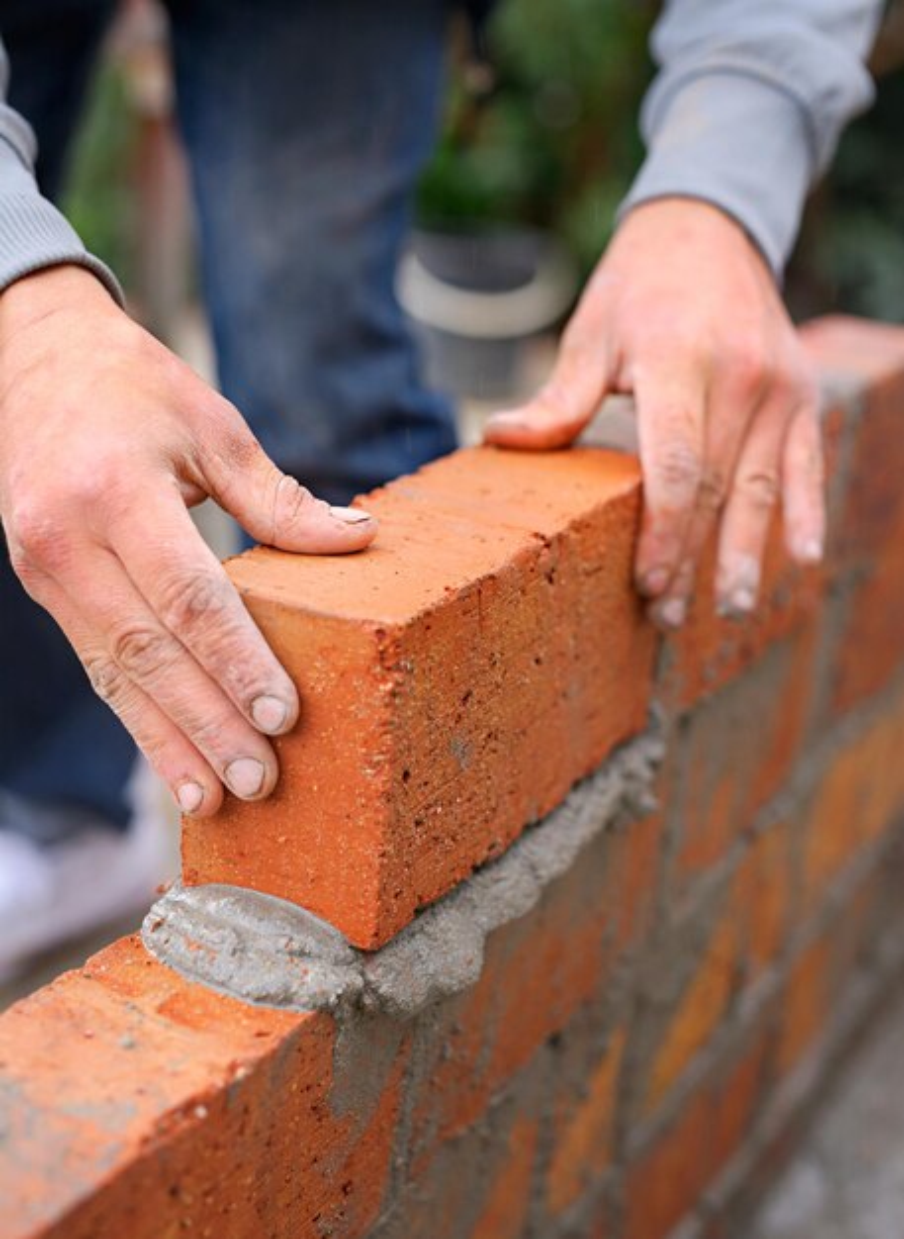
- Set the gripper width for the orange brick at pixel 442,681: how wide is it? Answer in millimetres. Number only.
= 117
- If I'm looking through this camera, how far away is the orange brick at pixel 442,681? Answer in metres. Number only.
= 0.650
